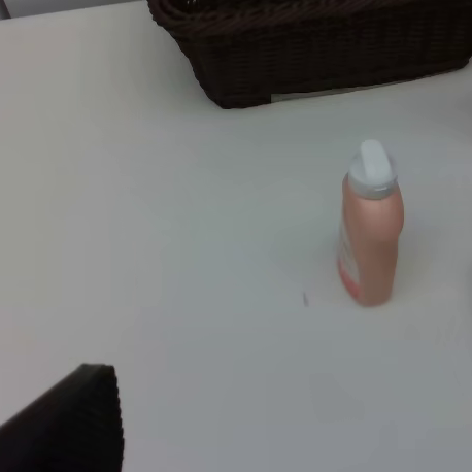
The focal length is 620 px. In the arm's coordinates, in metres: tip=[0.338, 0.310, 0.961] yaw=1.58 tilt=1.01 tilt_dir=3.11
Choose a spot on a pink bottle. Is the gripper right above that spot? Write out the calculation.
Pink bottle: pixel (372, 236)
Spot straight below the gripper: below the image
Gap right in the image ≈ 0.047 m
Gap up in the image ≈ 0.153 m
Image right, in the arm's axes = (cos(yaw), sin(yaw)) = (cos(1.58), sin(1.58)) = (-0.009, 1.000)
Image up, in the arm's axes = (-sin(yaw), cos(yaw)) = (-1.000, -0.009)
Move = gap right · image right + gap up · image up = 0.047 · (-0.009, 1.000) + 0.153 · (-1.000, -0.009) = (-0.153, 0.046) m
New position = tip + move = (0.338, 0.310) + (-0.153, 0.046) = (0.185, 0.356) m
Distance to move = √((-0.153)² + 0.046²) = 0.160 m
Lined up (within 0.02 m)? 0.160 ≥ 0.02, so no
